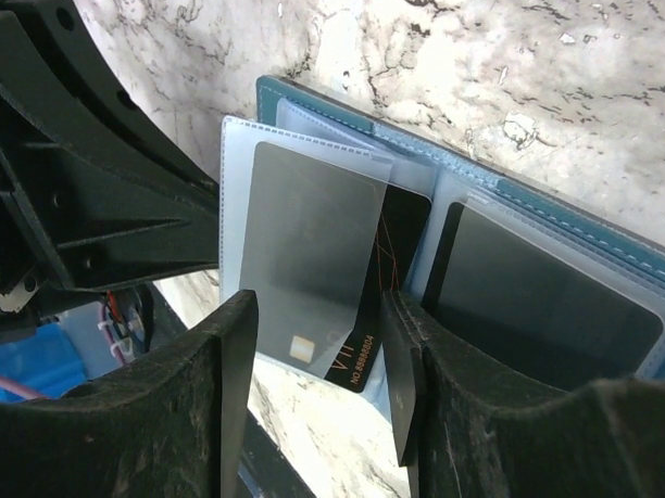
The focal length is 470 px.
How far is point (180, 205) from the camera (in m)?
0.17
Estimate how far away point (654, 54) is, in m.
0.09
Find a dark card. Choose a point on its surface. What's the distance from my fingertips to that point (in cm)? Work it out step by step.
Where the fingertips would meet: pixel (320, 299), depth ≈ 14.9 cm
Dark card: pixel (544, 319), depth ≈ 10.9 cm
Forward = object depth - fingertip depth = 10.9 - 14.9 = -4.0 cm
Right of the fingertips ≈ 5.4 cm
Down from the fingertips ≈ 0.0 cm
Distance = √(forward² + right² + down²) = √((-4.0)² + 5.4² + 0.0²) = 6.7 cm
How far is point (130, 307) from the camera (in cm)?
38.9
